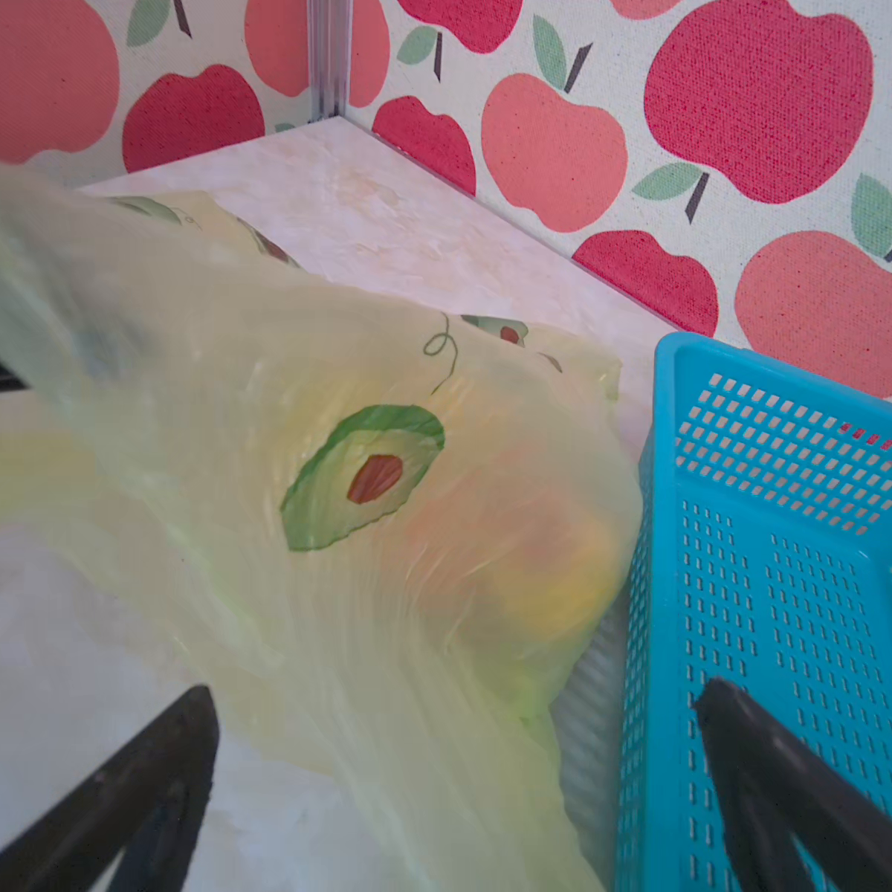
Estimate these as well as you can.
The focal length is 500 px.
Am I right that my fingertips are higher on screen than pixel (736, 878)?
Yes

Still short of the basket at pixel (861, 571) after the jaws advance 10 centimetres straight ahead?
Yes

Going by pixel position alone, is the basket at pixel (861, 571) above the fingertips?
Yes

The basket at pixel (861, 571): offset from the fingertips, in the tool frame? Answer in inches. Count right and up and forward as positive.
[12.6, -7.1, 9.7]

